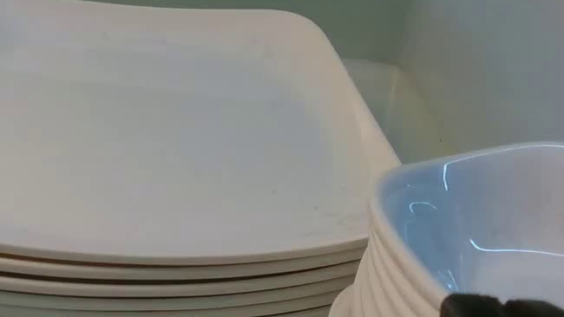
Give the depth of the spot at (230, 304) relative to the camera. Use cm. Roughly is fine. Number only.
30
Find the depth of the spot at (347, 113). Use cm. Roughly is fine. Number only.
38
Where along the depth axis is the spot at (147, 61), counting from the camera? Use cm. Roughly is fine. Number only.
41
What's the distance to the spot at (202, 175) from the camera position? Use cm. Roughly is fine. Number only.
34
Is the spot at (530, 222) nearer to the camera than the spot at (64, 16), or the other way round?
spot at (530, 222)
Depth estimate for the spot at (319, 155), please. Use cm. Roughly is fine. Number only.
36
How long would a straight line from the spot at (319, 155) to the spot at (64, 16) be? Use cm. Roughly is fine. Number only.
17
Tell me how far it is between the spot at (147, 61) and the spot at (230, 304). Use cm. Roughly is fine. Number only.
16
